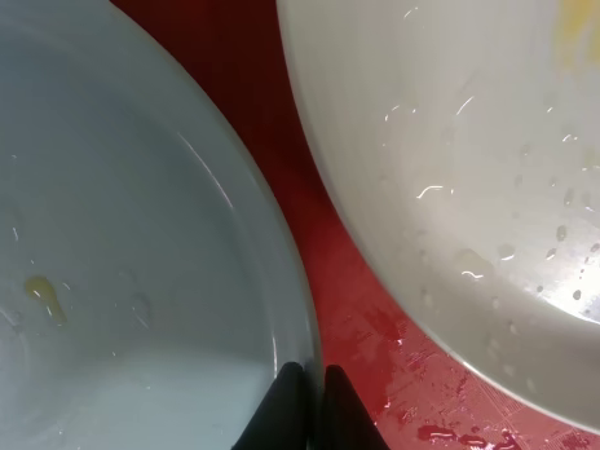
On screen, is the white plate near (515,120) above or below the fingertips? above
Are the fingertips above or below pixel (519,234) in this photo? below
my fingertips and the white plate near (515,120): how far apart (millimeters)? 72
